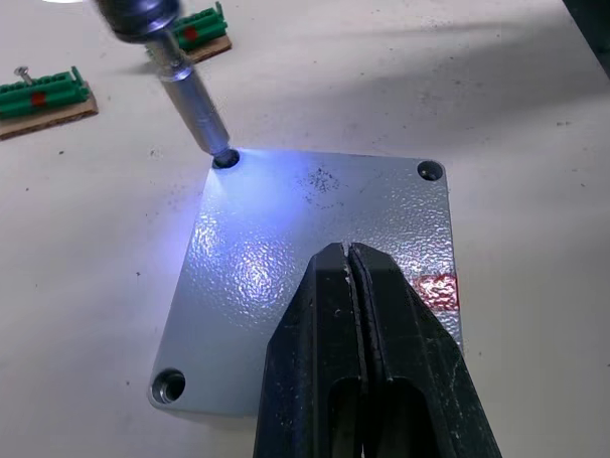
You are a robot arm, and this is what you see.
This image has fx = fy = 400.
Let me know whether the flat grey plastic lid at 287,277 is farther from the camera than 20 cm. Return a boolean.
False
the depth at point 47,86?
About 19.6 cm
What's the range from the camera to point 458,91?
About 21.0 cm
